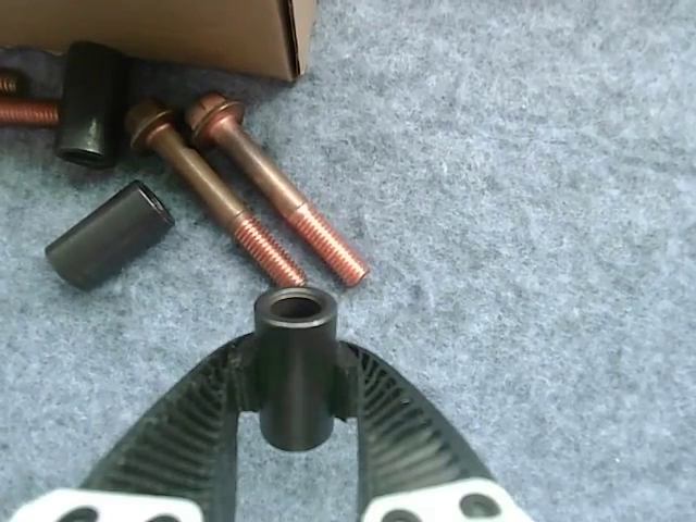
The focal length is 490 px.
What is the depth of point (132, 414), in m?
0.151
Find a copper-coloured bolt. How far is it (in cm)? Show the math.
Position in the image: (213, 119)
Edges: (197, 103), (367, 273)
Size in the image = sqrt((367 - 197)**2 + (273 - 103)**2) = 240 px
True size ~ 7.3 cm
Distance from the camera = focal length * true size / size in the image = 490 * 7.3 / 240 = 14.9 cm
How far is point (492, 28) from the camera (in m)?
0.168
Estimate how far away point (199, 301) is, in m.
0.156
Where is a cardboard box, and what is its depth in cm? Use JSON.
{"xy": [252, 37], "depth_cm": 13.9}
